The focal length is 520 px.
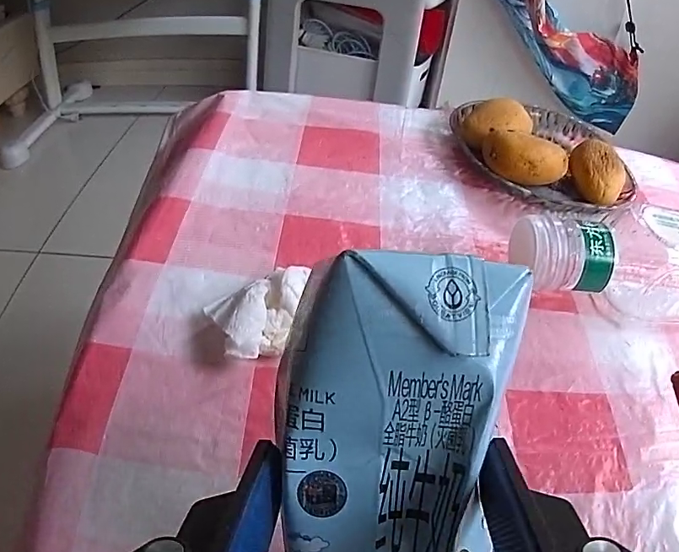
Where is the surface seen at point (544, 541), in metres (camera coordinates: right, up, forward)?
(0.034, -0.045, 0.075)

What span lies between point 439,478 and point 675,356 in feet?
0.744

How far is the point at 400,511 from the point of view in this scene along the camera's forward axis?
0.327ft

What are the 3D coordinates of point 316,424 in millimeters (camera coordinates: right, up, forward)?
(-5, -29, 100)

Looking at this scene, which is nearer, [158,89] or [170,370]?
[170,370]

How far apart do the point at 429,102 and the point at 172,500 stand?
47.55 inches

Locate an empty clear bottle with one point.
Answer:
[625,267]

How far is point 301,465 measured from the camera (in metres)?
0.101

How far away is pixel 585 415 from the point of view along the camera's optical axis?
0.216 meters

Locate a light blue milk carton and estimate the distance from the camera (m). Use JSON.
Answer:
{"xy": [406, 415], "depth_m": 0.097}

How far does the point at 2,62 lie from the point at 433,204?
1.330m

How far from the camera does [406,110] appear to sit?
0.414 metres

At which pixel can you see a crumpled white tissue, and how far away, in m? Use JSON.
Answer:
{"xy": [258, 314], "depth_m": 0.221}

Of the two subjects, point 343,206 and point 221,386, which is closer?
point 221,386

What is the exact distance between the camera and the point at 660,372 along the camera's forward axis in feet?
0.783

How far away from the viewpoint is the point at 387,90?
1.103 metres

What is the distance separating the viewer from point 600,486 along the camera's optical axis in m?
0.188

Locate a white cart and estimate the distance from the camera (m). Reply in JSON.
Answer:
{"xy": [355, 27], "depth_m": 1.057}

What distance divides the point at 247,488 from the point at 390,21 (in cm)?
107.8

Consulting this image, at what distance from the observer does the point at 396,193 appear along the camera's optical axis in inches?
12.87

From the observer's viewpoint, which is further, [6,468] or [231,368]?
[6,468]
